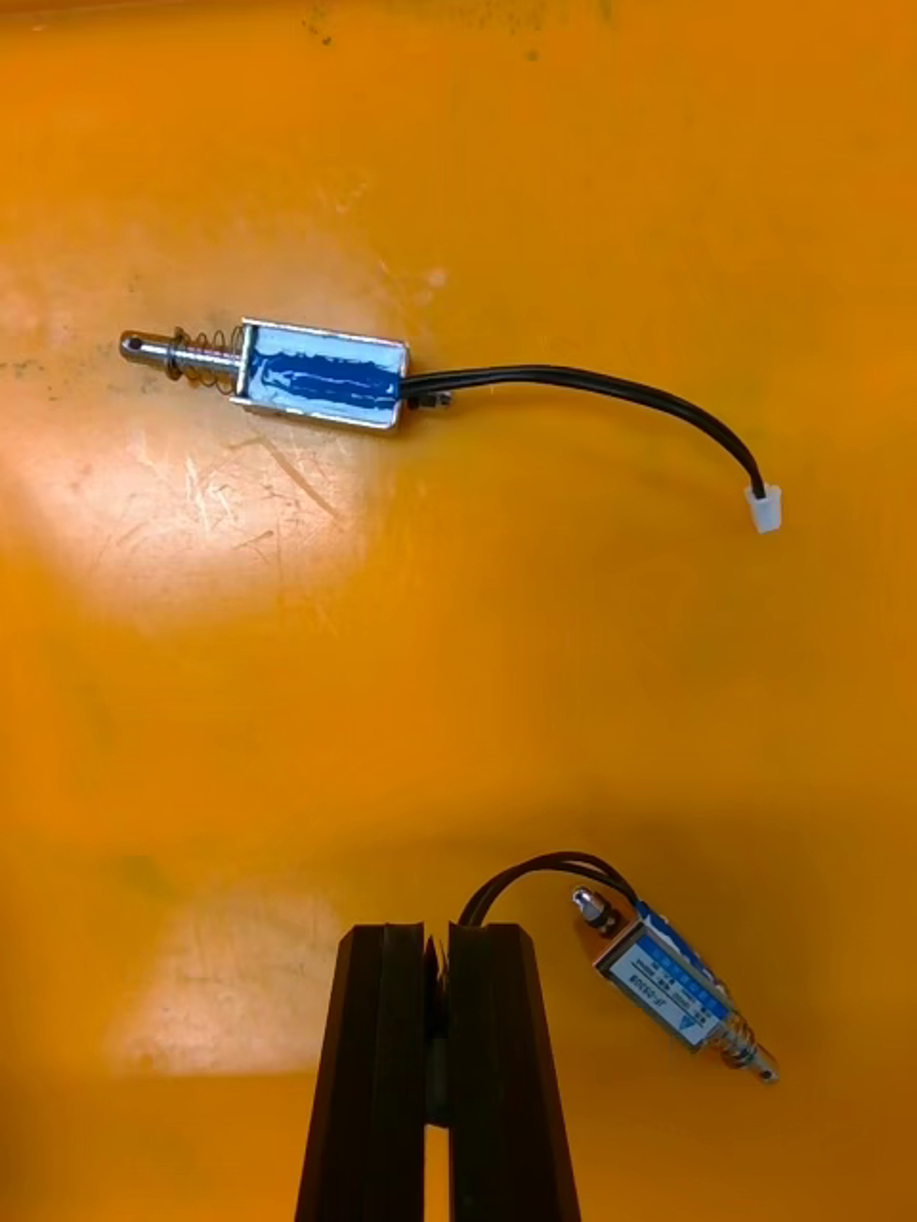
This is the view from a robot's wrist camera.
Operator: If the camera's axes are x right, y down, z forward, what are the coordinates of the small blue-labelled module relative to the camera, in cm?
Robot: (-2.9, -4.0, 13.3)
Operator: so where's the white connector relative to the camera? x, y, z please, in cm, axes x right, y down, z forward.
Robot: (6.2, -1.5, 14.2)
